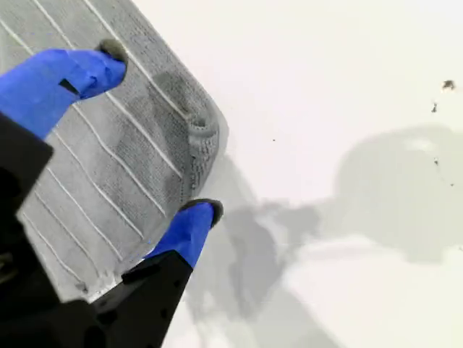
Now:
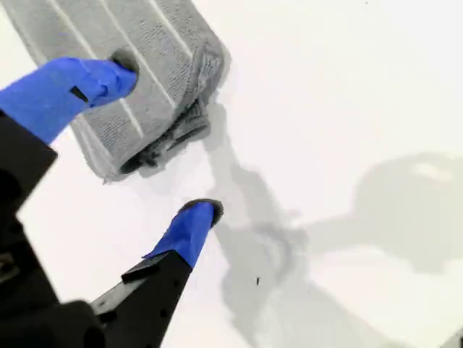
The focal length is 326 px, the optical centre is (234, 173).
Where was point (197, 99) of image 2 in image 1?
moved
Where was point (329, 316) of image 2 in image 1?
out of view
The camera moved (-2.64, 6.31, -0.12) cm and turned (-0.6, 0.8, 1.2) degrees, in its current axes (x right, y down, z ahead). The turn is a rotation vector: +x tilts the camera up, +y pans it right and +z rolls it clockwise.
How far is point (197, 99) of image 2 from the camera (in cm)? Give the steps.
Match in image 1: it moved, so can't triangulate
Estimated depth ≈ 17.9 cm
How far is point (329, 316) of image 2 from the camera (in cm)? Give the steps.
Match in image 1: out of view, so can't triangulate
Estimated depth ≈ 18.4 cm
